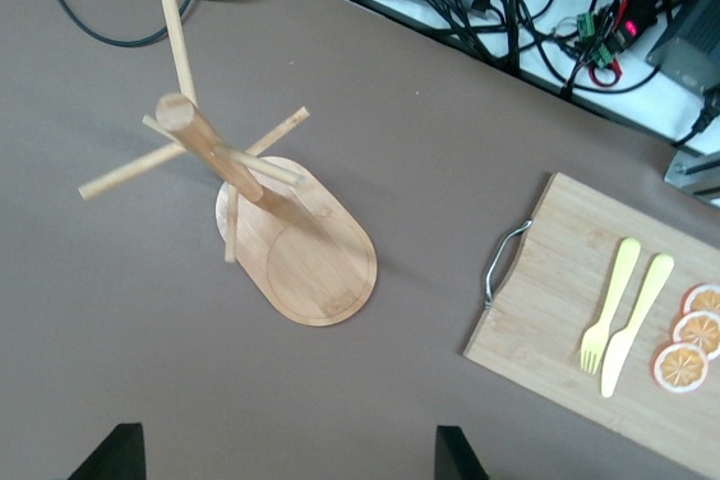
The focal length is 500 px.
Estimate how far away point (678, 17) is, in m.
0.552
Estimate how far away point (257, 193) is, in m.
0.553
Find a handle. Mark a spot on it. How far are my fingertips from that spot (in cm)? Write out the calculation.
Where the fingertips would meet: at (289, 454), depth ≈ 16.4 cm
Handle: at (630, 248), depth ≈ 55.6 cm
Ahead = object depth - fingertip depth = 55.6 - 16.4 = 39.2 cm
Right of the fingertips ≈ 36.0 cm
Down from the fingertips ≈ -8.4 cm
Total distance = √(ahead² + right² + down²) = √(39.2² + 36.0² + (-8.4)²) = 53.9 cm
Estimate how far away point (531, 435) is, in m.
0.575
